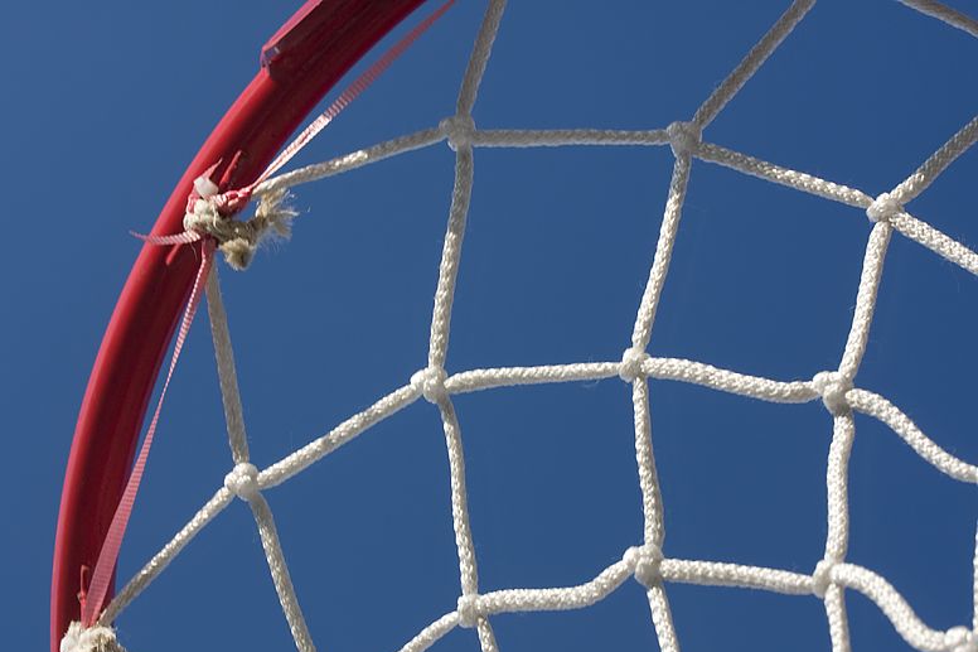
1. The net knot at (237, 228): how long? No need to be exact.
3 cm
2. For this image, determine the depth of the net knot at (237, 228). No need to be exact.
67 cm
